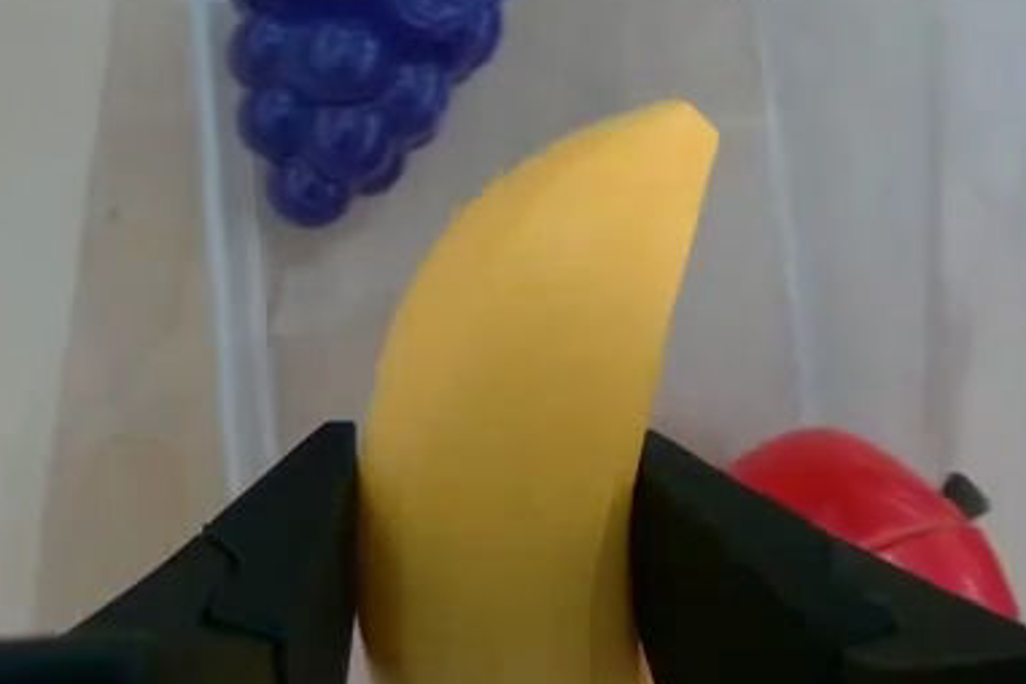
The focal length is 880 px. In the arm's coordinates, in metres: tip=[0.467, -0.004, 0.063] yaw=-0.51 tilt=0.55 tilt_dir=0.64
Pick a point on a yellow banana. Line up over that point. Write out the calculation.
Yellow banana: at (521, 351)
Going straight down, the gripper lands at: (505, 475)
Gap right in the image ≈ -0.008 m
Gap up in the image ≈ 0.012 m
Image right, in the arm's axes = (cos(yaw), sin(yaw)) = (cos(-0.51), sin(-0.51)) = (0.873, -0.488)
Image up, in the arm's axes = (-sin(yaw), cos(yaw)) = (0.488, 0.873)
Move = gap right × image right + gap up × image up = -0.008 × (0.873, -0.488) + 0.012 × (0.488, 0.873) = (-0.001, 0.014) m
Goal = tip + move = (0.467, -0.004) + (-0.001, 0.014) = (0.466, 0.010) m
Distance to move = √((-0.001)² + 0.014²) = 0.014 m
Lined up before moving (within 0.02 m)? 0.014 < 0.02, so yes
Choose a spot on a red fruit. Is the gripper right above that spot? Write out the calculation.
Red fruit: at (822, 472)
Going straight down, the gripper lands at: (505, 475)
Gap right in the image ≈ 0.061 m
Gap up in the image ≈ -0.001 m
Image right, in the arm's axes = (cos(yaw), sin(yaw)) = (cos(-0.51), sin(-0.51)) = (0.873, -0.488)
Image up, in the arm's axes = (-sin(yaw), cos(yaw)) = (0.488, 0.873)
Move = gap right × image right + gap up × image up = 0.061 × (0.873, -0.488) + (-0.001) × (0.488, 0.873) = (0.053, -0.031) m
Goal = tip + move = (0.467, -0.004) + (0.053, -0.031) = (0.520, -0.035) m
Distance to move = √(0.053² + (-0.031)²) = 0.061 m
Lined up (within 0.02 m)? 0.061 ≥ 0.02, so no
